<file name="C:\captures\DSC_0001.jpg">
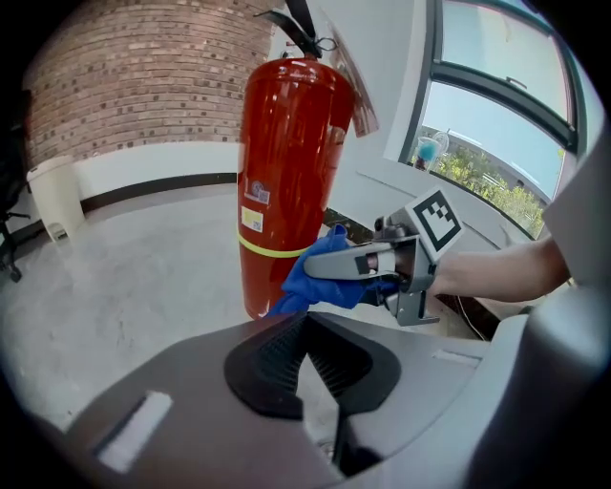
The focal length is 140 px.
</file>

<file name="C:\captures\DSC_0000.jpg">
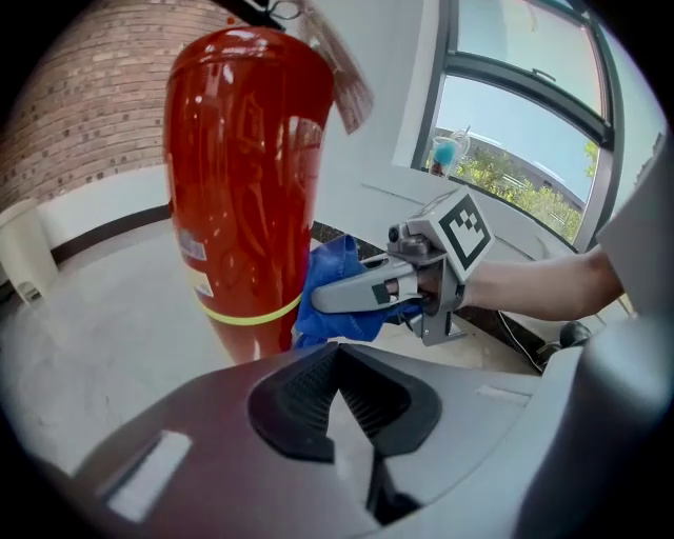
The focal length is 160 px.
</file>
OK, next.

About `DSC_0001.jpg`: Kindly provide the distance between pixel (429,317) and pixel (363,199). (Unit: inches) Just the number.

20.9

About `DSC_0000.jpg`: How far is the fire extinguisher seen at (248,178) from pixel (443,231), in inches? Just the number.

5.6

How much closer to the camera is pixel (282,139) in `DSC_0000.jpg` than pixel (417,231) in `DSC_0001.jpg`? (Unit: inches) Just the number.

2.0

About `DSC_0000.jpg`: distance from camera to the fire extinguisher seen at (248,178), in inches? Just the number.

2.8

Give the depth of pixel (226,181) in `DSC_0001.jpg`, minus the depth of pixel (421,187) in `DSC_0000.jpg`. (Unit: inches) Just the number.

26.0

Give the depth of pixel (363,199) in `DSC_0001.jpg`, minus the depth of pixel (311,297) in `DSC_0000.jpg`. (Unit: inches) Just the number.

16.4

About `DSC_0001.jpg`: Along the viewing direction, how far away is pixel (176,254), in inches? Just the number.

14.7

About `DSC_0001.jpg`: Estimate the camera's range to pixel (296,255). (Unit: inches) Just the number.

7.4

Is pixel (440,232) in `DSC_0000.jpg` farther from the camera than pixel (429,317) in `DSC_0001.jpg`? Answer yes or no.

No.

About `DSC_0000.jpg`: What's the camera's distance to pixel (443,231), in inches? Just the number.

4.4

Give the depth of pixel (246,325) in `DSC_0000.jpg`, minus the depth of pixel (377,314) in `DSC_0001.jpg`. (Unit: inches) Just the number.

-8.7

